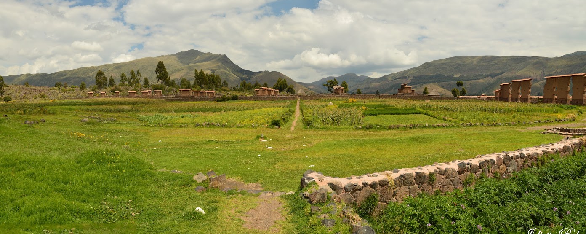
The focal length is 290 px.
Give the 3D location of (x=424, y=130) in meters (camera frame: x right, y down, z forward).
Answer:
(12.88, 1.27, 29.46)

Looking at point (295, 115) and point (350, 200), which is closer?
point (350, 200)

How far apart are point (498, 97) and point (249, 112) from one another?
60995 millimetres

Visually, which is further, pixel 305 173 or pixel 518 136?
pixel 518 136

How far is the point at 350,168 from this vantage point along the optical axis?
1413cm

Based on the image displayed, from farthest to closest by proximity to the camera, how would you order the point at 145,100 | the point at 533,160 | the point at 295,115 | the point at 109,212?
the point at 145,100
the point at 295,115
the point at 533,160
the point at 109,212

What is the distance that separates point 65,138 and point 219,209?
51.0 ft

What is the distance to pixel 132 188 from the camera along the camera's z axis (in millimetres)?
9879

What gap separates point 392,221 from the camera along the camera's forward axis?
23.4 ft

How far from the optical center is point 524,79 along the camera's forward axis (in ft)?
203

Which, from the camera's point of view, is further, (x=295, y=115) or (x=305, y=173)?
(x=295, y=115)

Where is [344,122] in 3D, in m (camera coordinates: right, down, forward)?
(5.61, 0.55, 32.78)

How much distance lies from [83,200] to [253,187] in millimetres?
5586

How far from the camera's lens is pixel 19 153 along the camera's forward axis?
1016 centimetres

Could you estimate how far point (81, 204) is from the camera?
25.5 feet

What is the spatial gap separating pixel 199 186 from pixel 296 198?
12.1 ft

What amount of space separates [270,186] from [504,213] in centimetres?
732

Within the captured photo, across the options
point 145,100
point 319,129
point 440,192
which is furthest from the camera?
point 145,100

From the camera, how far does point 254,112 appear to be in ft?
138

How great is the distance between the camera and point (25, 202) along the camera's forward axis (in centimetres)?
696

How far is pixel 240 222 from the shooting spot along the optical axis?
811 centimetres

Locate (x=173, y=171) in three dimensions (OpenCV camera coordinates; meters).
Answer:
(-5.29, 2.39, 12.59)

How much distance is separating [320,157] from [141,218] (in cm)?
1058
